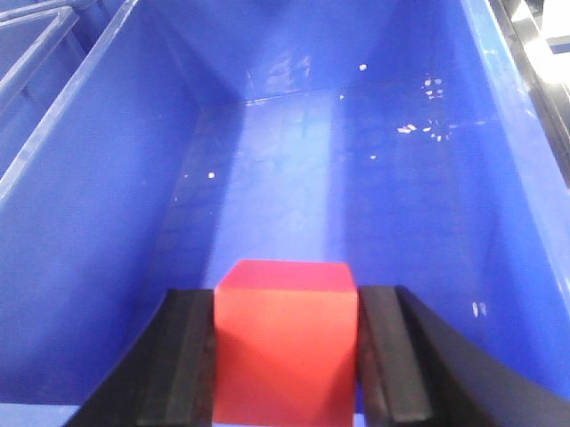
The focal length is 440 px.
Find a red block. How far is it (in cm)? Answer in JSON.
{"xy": [286, 316], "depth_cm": 10.1}
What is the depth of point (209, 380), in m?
0.094
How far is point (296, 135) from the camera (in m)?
0.539
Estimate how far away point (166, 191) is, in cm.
51.0
